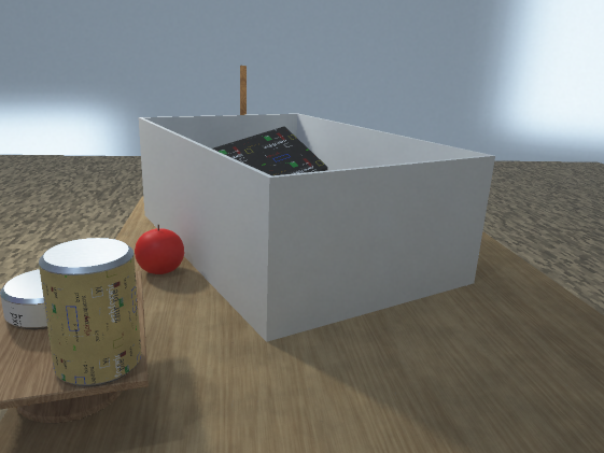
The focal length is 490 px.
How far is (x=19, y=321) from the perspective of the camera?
0.492 m

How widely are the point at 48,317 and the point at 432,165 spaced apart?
525 mm

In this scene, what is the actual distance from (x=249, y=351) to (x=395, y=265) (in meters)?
0.253

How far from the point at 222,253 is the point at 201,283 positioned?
9.4 cm

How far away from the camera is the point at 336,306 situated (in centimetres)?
69.3

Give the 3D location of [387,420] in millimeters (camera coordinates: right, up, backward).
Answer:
(88, -202, -515)

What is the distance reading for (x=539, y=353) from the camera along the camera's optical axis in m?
0.648

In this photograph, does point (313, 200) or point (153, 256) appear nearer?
point (313, 200)

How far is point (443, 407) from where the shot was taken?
538 millimetres

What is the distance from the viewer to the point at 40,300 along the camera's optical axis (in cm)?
48.9

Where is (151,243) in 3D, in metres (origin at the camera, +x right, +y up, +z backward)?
(-0.242, -0.028, -0.792)

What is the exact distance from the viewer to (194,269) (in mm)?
854

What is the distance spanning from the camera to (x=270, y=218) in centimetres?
59.3

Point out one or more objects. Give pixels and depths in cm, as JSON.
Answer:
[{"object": "can", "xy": [92, 310], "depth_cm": 39.4}]

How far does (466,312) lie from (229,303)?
0.357 m

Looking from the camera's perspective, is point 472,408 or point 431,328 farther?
point 431,328

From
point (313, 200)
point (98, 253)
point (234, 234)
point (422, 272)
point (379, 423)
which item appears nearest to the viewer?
point (98, 253)

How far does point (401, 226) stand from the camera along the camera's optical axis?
714mm
